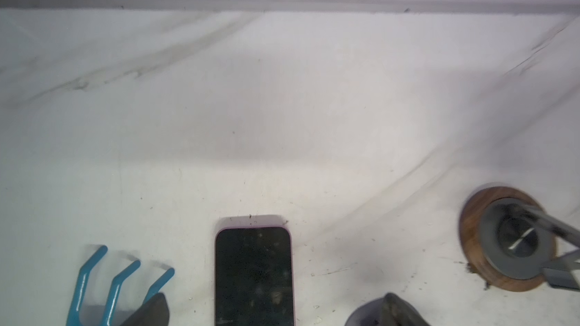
Horizontally, the flat pink-edged phone at column 254, row 314 is offset from the gripper to the left.
The forward distance from the fingertips along the tool axis to the flat pink-edged phone at column 254, row 314 is 0.069 meters.
To bring the jaws onto the flat pink-edged phone at column 254, row 314 vertically in the wrist view, the gripper should travel 0.108 meters down.
